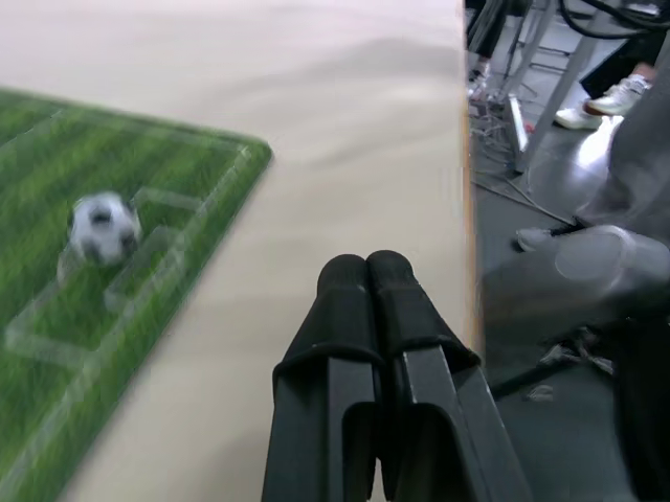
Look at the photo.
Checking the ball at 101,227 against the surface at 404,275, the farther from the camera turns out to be the ball at 101,227.
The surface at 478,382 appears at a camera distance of 6.4 centimetres.
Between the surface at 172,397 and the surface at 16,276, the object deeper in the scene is the surface at 16,276.
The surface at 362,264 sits 9.3 centimetres from the camera.
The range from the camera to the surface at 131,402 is 11.8 centimetres.
